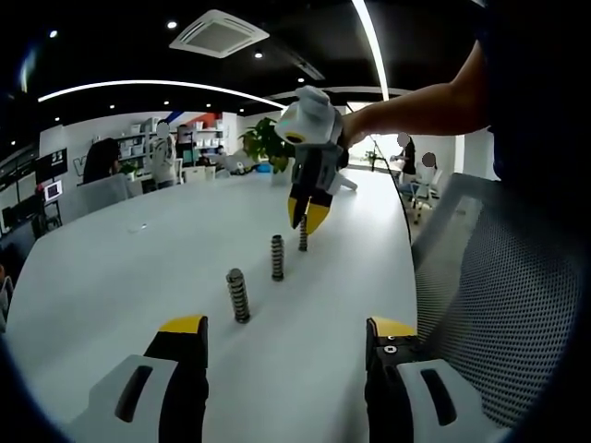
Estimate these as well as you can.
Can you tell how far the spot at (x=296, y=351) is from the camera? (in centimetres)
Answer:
The spot at (x=296, y=351) sits about 14.6cm away.
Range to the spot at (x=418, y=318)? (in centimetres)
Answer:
Maybe 17.2cm.
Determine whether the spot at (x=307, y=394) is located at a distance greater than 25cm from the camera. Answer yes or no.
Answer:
No
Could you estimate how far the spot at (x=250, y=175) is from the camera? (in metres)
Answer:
Looks like 1.293m.
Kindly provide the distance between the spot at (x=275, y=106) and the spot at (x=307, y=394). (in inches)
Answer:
I'd say 275.6in.
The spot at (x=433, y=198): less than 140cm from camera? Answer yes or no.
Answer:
No
